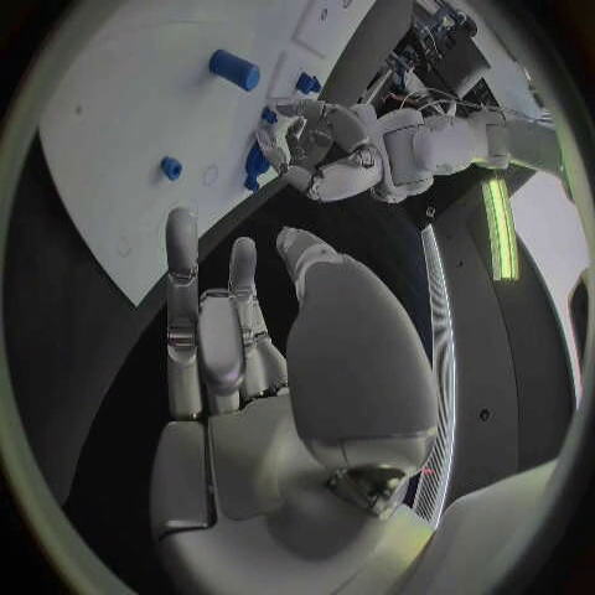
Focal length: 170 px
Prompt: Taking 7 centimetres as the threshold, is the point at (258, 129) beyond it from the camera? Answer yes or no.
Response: yes

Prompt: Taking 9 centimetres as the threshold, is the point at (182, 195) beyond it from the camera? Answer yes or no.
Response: yes

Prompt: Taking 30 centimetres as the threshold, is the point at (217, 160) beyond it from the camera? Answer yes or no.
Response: no

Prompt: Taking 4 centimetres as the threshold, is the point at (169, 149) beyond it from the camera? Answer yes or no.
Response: yes

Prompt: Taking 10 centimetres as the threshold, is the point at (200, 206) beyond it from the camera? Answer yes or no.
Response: yes

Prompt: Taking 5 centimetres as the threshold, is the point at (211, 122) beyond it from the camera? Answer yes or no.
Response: yes

